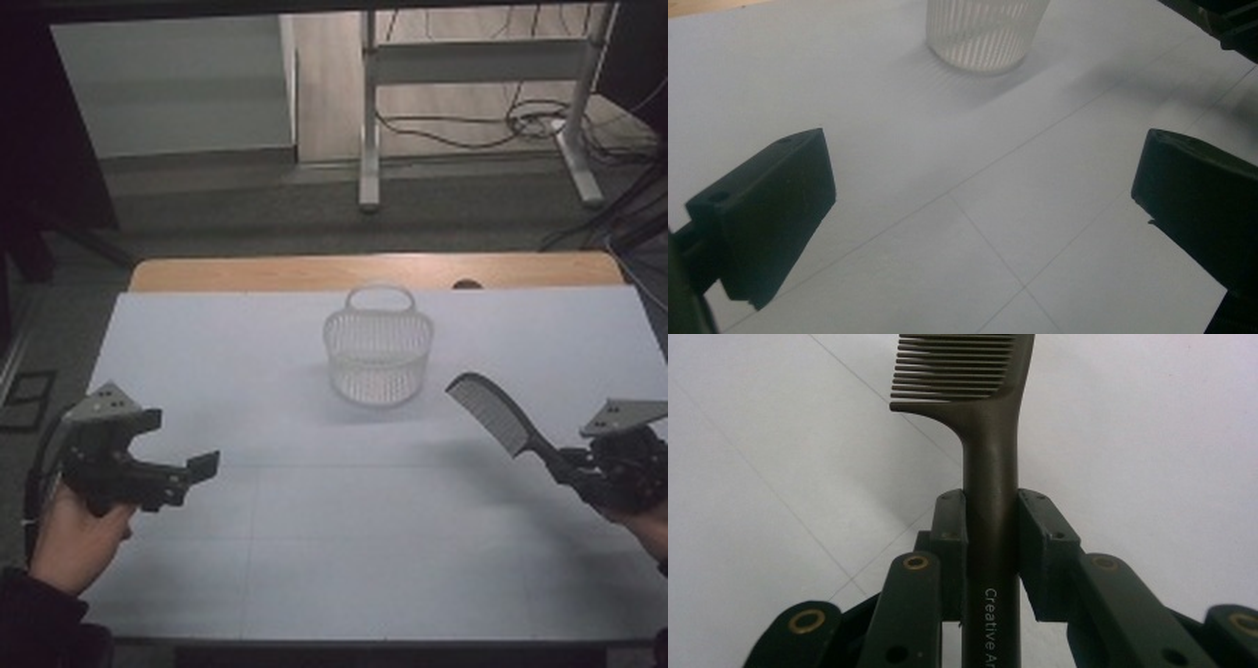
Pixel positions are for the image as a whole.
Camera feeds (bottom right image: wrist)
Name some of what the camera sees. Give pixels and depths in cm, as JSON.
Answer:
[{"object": "comb", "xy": [991, 474], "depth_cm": 8.7}]

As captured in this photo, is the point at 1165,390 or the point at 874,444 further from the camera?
the point at 1165,390

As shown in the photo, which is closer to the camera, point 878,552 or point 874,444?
point 878,552

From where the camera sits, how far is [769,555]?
169 millimetres

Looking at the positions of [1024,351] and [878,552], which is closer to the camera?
[1024,351]

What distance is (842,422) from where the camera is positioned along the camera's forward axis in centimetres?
20.3

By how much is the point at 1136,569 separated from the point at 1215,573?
4.8 centimetres

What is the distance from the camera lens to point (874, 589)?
165 millimetres

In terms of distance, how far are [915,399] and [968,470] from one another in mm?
27

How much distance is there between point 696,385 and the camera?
20.7 cm

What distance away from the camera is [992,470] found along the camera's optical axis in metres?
0.087

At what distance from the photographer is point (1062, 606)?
73 mm

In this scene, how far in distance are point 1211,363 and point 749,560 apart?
1.175ft

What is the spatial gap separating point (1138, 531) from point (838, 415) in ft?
0.685

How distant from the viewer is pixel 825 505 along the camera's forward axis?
0.593ft

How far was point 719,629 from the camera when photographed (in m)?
0.153

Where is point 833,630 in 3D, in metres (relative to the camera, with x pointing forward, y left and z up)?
(0.054, 0.023, -0.023)

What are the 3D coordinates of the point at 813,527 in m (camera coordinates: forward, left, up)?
(0.176, 0.087, -0.016)
